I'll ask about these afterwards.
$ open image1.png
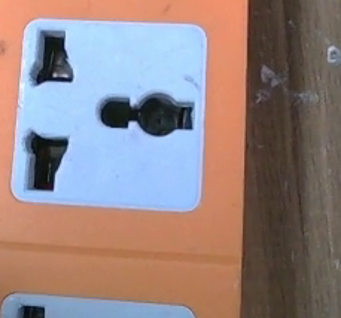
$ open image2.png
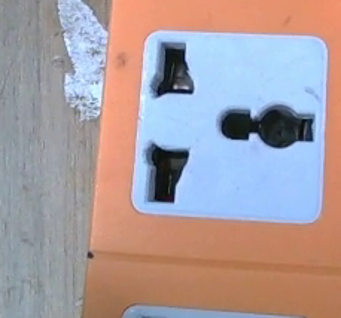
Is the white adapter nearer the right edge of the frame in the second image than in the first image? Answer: Yes.
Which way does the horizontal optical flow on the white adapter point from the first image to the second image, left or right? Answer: Right.
